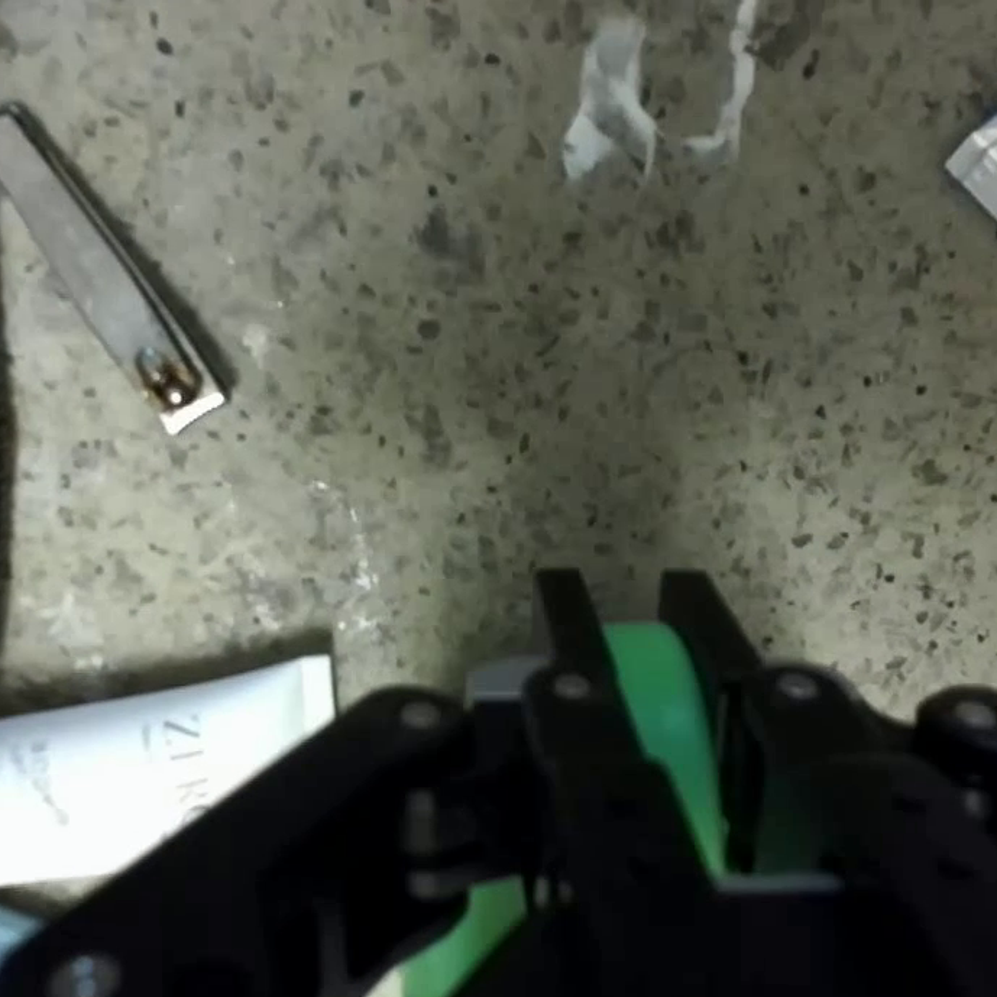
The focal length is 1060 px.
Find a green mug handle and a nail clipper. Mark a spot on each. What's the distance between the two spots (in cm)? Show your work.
Green mug handle: pixel (669, 724), depth ≈ 14.2 cm
Nail clipper: pixel (107, 268), depth ≈ 17.7 cm
Difference across the image ≈ 11.0 cm
Depth difference = 17.7 - 14.2 = 3.5 cm
Total distance = √(difference across the image² + depth difference²) = √(11.0² + 3.5²) = 11.5 cm
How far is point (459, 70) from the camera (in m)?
0.176
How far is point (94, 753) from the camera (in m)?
0.196
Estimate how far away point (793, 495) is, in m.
0.205
